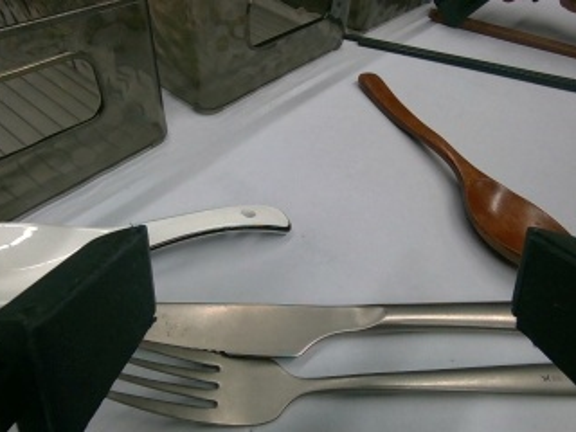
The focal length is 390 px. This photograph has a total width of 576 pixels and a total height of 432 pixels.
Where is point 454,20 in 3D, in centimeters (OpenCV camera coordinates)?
(15.6, -18.2, 35.8)

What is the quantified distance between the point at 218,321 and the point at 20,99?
0.18 m

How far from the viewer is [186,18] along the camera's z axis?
0.656 ft

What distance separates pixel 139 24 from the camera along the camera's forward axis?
0.17m

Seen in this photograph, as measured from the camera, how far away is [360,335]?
0.496 ft

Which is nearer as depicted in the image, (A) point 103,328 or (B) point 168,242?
(A) point 103,328

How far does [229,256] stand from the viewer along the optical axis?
0.17 metres

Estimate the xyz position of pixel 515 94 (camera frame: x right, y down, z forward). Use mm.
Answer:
(175, -93, 294)

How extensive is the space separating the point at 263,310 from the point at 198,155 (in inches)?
3.98

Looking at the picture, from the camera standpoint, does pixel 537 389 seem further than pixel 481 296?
No

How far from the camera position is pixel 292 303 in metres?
0.16

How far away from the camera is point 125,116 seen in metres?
0.19

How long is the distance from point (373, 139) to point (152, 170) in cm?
12.9

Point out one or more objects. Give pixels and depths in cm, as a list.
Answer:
- steel knife (278,326): 14.9 cm

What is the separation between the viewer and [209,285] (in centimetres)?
16.2

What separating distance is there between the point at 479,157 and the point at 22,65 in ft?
0.77

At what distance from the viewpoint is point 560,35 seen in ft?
1.24

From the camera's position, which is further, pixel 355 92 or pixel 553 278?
pixel 355 92
